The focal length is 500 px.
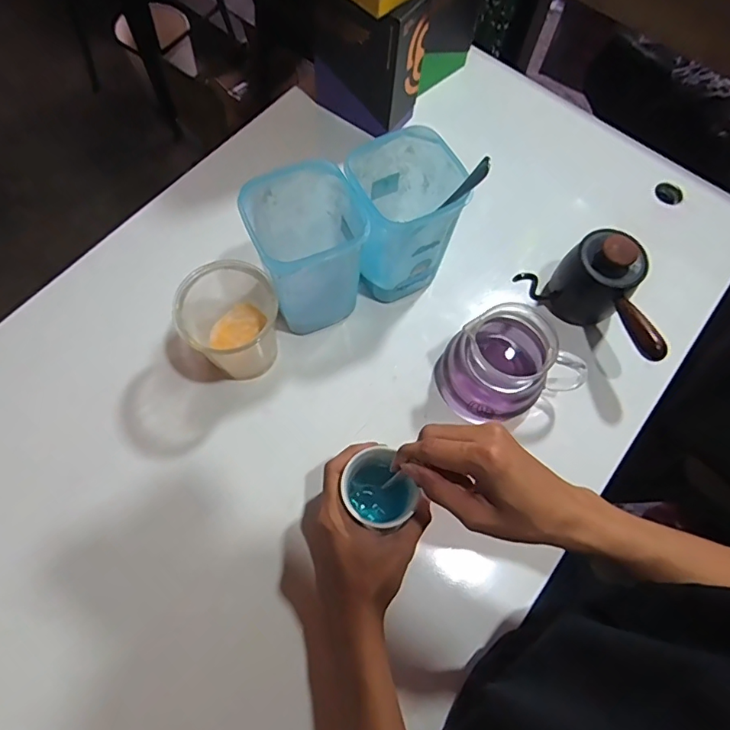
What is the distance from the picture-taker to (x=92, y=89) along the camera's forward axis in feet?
5.255

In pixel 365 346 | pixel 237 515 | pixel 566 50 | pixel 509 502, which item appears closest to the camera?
pixel 509 502

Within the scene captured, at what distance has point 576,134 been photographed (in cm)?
65.4

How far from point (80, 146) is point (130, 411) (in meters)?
1.601

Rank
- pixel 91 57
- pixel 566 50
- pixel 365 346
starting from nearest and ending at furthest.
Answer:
pixel 365 346
pixel 566 50
pixel 91 57

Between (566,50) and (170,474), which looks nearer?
(170,474)

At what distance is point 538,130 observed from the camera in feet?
2.248

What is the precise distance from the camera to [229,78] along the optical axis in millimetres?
1531

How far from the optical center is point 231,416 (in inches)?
19.65

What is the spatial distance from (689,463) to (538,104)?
2.313 ft

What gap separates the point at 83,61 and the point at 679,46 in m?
1.664

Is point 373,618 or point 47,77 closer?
point 373,618

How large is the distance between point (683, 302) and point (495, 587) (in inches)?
19.11

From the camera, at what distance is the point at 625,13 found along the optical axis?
600 mm

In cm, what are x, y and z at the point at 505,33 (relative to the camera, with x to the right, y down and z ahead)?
(29.9, -70.8, 107.0)

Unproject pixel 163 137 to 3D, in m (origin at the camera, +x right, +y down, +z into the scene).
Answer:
(-0.673, -0.760, 1.670)

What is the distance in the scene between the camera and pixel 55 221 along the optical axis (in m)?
1.774

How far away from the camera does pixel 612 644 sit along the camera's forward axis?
31.2 cm

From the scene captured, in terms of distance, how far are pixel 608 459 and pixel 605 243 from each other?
0.212 m

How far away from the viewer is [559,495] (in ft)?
1.120

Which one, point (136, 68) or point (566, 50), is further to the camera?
point (136, 68)

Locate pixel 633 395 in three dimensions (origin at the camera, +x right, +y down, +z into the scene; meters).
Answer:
(0.277, 0.032, 0.518)

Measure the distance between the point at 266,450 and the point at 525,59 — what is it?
3.661 feet
